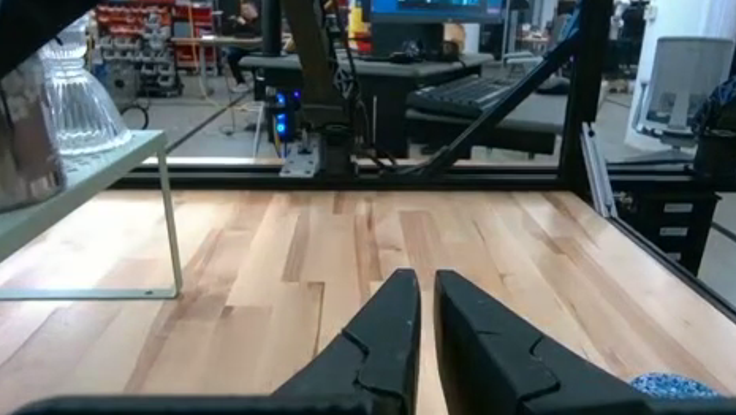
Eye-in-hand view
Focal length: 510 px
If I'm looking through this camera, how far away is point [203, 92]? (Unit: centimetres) 348.6
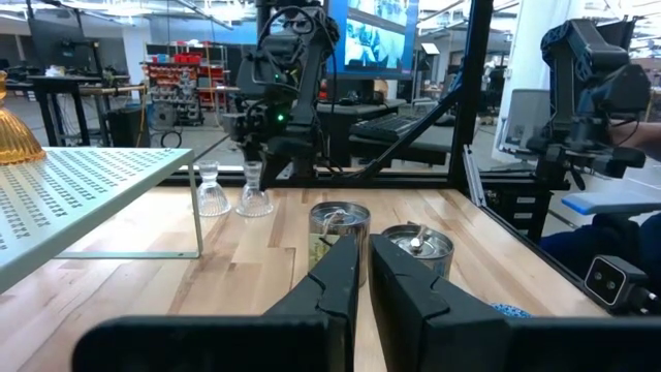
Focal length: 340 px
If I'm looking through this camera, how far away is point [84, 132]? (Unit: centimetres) 254.0
